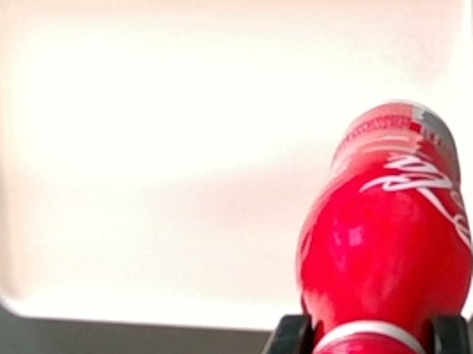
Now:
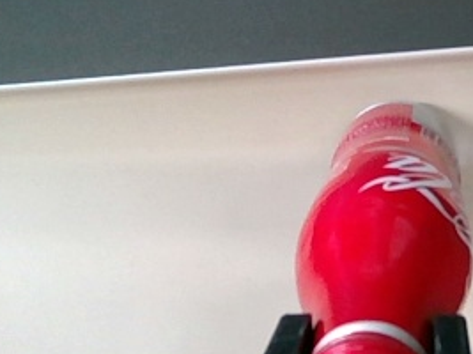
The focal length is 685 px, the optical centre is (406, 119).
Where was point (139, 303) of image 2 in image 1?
[180, 119]
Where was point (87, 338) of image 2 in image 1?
[141, 145]
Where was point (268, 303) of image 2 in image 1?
[272, 118]
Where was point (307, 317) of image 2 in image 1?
on the gripper
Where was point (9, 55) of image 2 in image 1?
out of view
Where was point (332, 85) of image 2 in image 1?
out of view
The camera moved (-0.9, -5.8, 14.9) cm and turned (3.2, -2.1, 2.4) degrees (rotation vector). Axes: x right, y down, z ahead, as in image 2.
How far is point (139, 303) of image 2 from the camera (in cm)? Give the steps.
Match in image 1: (180, 119)
Lens distortion: small
Without the rotation = (180, 119) rotated by (-3.2, 2.1, -2.4) degrees = (208, 166)
Parallax in y = 166 - 303 = -137 px
Pixels from centre = 166 - 119 = 47 px
Depth = (focal length · move down - pixels from centre · move ahead) / parallax = (685 · (-5.8) - 47 · 14.9) / (-137) = (-3973 - 700.3) / (-137) = -4673.3 / (-137) = 34.1 cm
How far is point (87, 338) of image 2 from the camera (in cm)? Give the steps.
Match in image 1: (141, 145)
Lens distortion: small
Without the rotation = (141, 145) rotated by (-3.2, 2.1, -2.4) degrees = (171, 193)
Parallax in y = 193 - 338 = -145 px
Pixels from centre = 193 - 119 = 74 px
Depth = (focal length · move down - pixels from centre · move ahead) / parallax = (685 · (-5.8) - 74 · 14.9) / (-145) = (-3973 - 1102.6) / (-145) = -5075.6 / (-145) = 35.0 cm
